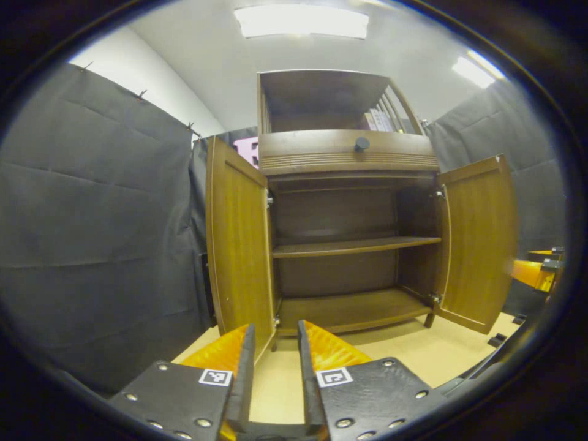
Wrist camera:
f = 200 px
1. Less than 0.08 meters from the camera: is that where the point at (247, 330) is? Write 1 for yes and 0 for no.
0
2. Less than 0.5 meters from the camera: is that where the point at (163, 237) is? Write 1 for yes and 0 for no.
0
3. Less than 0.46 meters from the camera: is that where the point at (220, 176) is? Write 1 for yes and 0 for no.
1
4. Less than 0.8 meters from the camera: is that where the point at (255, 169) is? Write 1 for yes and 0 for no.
1
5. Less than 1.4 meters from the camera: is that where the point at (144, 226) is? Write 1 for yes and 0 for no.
1
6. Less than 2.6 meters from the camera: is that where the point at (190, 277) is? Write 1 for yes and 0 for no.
1
